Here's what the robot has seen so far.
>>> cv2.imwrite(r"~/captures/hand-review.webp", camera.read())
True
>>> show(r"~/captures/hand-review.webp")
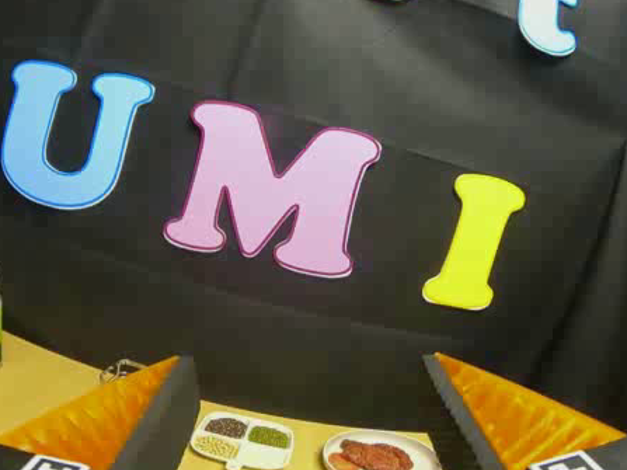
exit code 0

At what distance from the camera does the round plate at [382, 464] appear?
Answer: 0.631 meters
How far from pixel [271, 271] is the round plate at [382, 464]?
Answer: 0.436 meters
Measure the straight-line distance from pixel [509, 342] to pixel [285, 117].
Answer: 0.699 meters
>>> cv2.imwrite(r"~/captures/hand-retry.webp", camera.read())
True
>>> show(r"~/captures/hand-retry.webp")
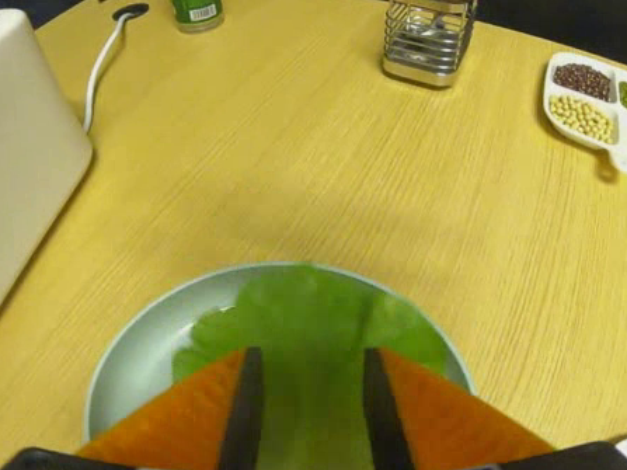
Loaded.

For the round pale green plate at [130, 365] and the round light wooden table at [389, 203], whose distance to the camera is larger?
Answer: the round light wooden table
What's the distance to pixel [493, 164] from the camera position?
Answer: 0.341 meters
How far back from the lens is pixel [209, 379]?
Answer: 0.131 meters
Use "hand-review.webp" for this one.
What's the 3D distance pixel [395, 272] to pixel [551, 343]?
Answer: 0.436 meters
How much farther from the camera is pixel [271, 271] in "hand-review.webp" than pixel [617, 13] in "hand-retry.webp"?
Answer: 0.421 meters
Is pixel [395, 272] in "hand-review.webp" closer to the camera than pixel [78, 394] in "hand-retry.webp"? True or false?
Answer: false
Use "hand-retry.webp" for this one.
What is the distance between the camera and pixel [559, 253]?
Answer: 0.287 meters
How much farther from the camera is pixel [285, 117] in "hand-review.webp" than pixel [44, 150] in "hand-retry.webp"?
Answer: 0.526 meters
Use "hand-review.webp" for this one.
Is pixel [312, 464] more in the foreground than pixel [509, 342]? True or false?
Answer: true
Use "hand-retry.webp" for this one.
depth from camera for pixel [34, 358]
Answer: 0.254 meters
